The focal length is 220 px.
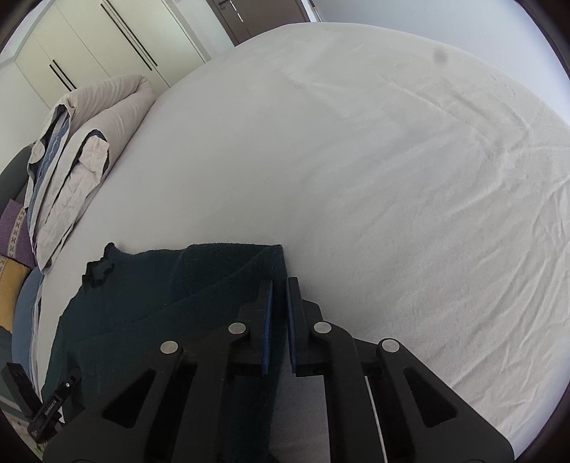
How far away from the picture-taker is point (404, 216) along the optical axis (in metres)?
0.13

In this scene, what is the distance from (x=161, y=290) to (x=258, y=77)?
1.317 ft

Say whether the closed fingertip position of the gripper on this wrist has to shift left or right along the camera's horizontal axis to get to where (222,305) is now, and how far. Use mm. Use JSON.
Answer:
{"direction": "left", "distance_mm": 39}

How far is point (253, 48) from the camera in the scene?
1.858 feet

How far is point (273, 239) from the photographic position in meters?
0.16

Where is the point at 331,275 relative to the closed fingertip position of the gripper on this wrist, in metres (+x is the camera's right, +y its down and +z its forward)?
(0.030, -0.011, 0.002)

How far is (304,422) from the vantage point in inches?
3.53

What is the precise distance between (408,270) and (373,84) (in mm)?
227

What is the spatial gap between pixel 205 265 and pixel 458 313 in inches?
6.78

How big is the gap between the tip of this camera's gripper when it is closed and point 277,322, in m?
0.02

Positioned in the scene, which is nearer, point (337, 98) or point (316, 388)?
point (316, 388)

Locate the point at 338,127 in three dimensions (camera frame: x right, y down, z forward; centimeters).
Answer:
(5.6, -10.4, 19.6)

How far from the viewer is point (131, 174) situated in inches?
14.66

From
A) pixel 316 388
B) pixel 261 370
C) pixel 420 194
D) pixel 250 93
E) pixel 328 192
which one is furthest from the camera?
pixel 250 93

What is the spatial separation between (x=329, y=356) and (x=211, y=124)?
1.157 feet

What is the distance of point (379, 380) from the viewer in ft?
0.19

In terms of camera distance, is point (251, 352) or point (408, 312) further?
point (408, 312)

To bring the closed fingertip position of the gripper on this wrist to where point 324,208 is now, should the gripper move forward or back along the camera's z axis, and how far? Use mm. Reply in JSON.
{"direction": "forward", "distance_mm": 29}

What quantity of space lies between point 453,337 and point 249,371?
10.7 centimetres

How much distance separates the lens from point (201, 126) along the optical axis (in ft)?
1.07

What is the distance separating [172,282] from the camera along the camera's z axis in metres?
0.17

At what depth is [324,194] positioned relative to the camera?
0.16 metres

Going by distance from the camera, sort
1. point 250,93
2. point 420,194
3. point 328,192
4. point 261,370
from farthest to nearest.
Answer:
point 250,93 > point 328,192 > point 420,194 > point 261,370

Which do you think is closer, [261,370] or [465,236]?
[261,370]

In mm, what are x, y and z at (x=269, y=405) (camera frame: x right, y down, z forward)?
(-7, 99, 98)

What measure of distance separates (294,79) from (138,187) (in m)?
0.32

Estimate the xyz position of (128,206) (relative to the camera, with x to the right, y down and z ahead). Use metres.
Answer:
(-0.254, -0.045, 0.305)
